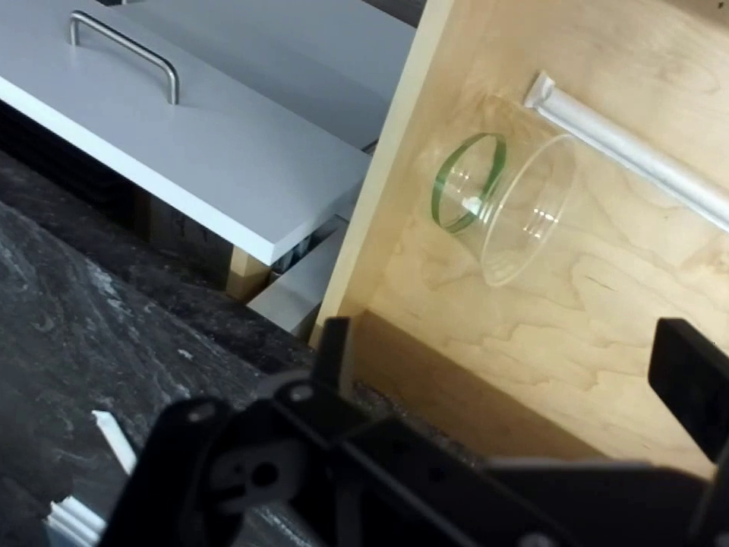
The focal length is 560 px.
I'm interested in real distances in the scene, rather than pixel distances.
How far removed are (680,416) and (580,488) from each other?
6.7cm

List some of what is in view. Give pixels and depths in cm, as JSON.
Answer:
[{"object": "straw", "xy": [702, 201], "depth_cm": 31.6}]

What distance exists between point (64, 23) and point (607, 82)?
0.44 meters

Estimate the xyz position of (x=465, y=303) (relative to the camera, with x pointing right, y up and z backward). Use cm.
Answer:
(8.0, -2.4, -43.9)

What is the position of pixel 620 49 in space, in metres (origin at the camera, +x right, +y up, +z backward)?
(0.143, 0.125, -0.303)

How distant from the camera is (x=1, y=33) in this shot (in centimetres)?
45.5

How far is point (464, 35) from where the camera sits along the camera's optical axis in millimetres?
296

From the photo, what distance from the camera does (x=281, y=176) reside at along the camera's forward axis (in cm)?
41.9

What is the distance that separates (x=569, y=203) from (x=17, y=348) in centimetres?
46.3

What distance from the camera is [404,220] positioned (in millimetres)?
414

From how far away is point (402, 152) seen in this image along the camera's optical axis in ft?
1.02

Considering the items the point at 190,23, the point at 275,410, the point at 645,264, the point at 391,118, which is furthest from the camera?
the point at 190,23

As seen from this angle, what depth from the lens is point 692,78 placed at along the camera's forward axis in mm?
293

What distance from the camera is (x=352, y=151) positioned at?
47.3 centimetres

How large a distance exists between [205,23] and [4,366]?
0.47m

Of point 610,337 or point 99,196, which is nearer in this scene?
point 610,337

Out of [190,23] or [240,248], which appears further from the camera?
[190,23]

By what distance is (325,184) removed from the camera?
1.391ft
